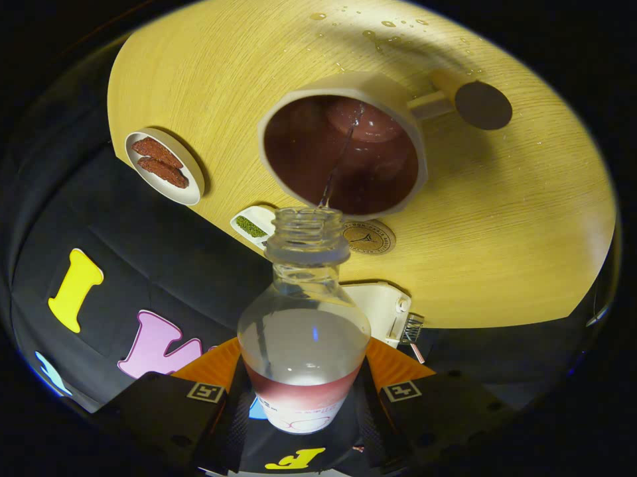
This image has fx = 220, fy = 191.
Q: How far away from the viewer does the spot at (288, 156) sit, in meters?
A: 0.131
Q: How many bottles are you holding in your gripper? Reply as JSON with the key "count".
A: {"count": 1}
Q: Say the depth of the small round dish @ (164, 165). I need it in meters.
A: 0.292
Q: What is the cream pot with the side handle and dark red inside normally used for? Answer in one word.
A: Cooking
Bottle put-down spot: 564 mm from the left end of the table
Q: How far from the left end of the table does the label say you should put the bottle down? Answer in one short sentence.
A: The label says to put the bottle down 564 mm from the left end of the table.
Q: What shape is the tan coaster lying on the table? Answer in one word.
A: Round
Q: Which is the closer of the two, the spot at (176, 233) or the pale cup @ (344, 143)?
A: pale cup @ (344, 143)
